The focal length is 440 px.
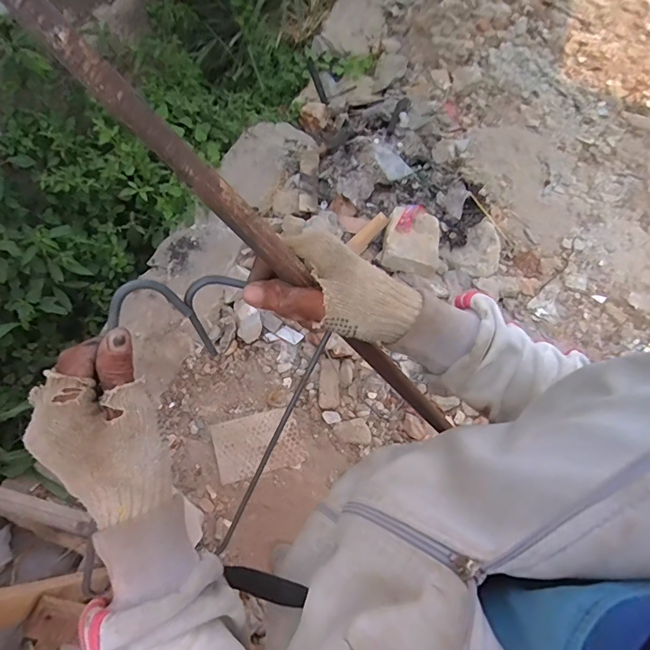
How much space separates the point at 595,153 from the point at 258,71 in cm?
193.3

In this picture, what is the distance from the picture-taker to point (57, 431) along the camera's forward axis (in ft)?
0.904

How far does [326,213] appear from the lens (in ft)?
5.651

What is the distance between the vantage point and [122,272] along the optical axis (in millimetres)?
1878

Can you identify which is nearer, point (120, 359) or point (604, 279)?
point (120, 359)

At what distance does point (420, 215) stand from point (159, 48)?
1.652 metres

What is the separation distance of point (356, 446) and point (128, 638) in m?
1.221

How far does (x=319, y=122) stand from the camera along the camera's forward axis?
7.277 ft

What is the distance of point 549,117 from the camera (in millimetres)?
2359

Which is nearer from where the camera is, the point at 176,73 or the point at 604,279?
the point at 604,279

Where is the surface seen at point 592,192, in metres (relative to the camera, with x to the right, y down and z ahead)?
(1.331, -0.656, 2.170)

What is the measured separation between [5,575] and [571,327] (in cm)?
207.4

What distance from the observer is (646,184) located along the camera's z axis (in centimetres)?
230.4

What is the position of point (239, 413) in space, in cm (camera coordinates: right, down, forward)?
(-29.0, 29.9, 147.5)

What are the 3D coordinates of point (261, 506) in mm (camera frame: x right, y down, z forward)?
(-196, 559, 1349)

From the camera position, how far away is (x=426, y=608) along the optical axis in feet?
0.622

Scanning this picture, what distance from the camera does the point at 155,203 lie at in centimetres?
190.2

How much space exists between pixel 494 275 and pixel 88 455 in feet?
5.591

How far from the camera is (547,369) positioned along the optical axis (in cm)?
37.2

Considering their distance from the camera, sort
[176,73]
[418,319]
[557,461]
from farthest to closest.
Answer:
1. [176,73]
2. [418,319]
3. [557,461]

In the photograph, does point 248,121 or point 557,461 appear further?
point 248,121

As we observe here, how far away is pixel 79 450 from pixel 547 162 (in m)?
2.478

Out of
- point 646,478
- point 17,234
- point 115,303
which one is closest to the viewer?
point 646,478
